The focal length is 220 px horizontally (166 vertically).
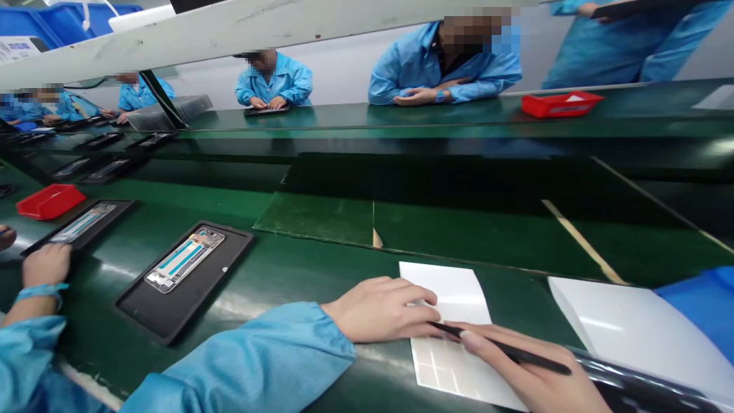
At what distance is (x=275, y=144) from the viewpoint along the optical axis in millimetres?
1386

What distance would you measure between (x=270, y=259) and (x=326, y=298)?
0.415 ft

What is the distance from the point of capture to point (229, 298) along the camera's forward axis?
352mm

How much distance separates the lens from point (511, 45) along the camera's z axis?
958 millimetres

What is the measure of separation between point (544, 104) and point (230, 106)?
5.105 ft

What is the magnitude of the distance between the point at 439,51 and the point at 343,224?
0.989m

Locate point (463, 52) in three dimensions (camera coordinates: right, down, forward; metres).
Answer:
(0.362, -0.794, 0.970)

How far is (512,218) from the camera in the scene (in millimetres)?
559

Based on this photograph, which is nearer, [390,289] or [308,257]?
[390,289]

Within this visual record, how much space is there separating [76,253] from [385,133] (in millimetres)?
1360

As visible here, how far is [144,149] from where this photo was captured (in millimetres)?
733

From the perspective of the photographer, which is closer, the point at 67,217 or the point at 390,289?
the point at 390,289

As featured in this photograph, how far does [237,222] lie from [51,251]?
0.404 meters

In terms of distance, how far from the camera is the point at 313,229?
1.527ft

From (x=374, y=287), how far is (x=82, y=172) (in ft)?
3.985

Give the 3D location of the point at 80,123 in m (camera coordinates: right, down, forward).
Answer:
(-2.151, -0.826, 0.957)

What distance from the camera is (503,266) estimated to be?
0.467 meters

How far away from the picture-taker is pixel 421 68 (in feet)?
3.129

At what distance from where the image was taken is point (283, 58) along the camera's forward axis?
100.4 cm

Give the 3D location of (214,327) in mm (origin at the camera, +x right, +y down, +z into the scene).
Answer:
(-230, 253, 318)
